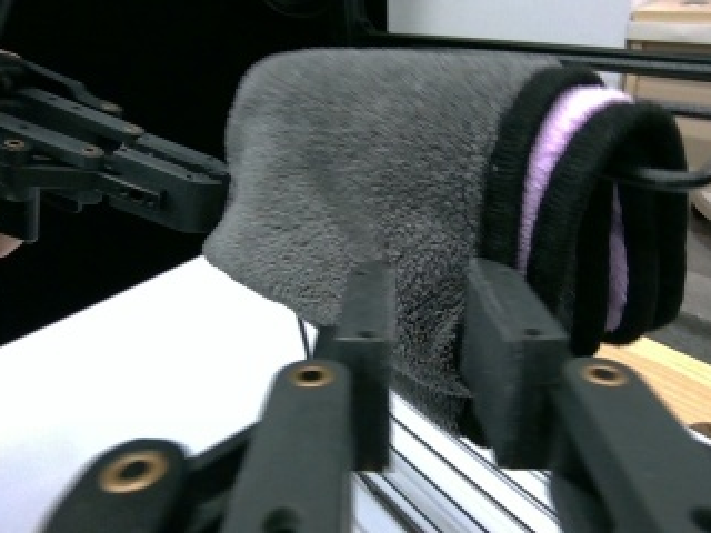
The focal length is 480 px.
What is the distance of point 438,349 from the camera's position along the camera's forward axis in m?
0.13

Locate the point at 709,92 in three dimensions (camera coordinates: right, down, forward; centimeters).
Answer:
(84.5, -41.6, 108.7)

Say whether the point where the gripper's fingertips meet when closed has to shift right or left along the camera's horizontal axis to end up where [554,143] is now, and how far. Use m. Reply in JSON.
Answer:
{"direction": "right", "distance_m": 0.033}

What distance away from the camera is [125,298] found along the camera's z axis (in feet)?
1.88

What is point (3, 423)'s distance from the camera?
0.44 m

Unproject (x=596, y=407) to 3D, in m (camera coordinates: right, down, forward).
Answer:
(0.031, 0.018, 0.060)

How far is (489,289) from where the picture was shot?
87mm

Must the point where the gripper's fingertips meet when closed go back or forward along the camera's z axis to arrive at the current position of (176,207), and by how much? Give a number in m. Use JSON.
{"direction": "forward", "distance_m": 0.084}

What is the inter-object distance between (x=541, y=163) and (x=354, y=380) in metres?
0.08

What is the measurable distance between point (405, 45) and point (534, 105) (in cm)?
131.5

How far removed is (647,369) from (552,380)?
0.41 metres

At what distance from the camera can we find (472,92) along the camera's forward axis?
12.7 centimetres

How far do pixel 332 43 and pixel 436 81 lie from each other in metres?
1.49

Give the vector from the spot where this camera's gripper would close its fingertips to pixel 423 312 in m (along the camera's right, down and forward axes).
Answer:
(0.003, 0.006, 0.023)

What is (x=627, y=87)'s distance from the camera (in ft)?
3.96

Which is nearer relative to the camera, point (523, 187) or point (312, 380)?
point (312, 380)

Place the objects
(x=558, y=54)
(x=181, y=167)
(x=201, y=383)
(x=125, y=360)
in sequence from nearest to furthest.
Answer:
(x=181, y=167) < (x=201, y=383) < (x=125, y=360) < (x=558, y=54)

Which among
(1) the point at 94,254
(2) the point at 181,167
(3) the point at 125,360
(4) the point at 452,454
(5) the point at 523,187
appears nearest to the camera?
(5) the point at 523,187

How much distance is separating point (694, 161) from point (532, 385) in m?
1.42

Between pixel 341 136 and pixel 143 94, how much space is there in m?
1.33

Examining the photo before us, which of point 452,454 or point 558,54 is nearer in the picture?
point 452,454

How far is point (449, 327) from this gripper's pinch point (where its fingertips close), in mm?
22

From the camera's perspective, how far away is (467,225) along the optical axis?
0.415 ft

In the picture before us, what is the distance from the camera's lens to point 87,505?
0.173 feet

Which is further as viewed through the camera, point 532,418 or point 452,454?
point 452,454

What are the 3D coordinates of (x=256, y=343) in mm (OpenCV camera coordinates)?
(-95, 75, 480)

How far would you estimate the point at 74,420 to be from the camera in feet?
1.40
